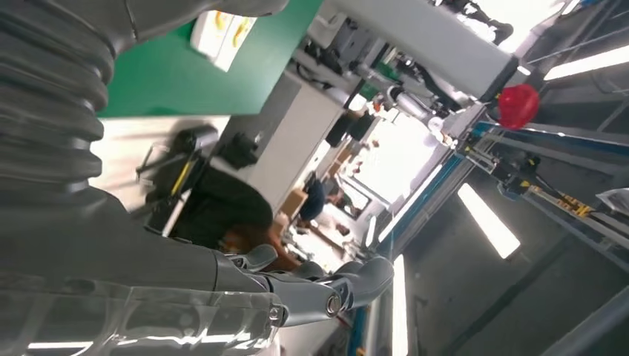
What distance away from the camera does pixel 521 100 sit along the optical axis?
1620mm

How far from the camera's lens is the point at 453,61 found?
5.024 feet

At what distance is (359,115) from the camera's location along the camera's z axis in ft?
9.314

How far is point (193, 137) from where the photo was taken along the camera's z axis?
2.112ft

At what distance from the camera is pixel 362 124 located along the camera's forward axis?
2841mm

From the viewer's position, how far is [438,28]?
5.053ft
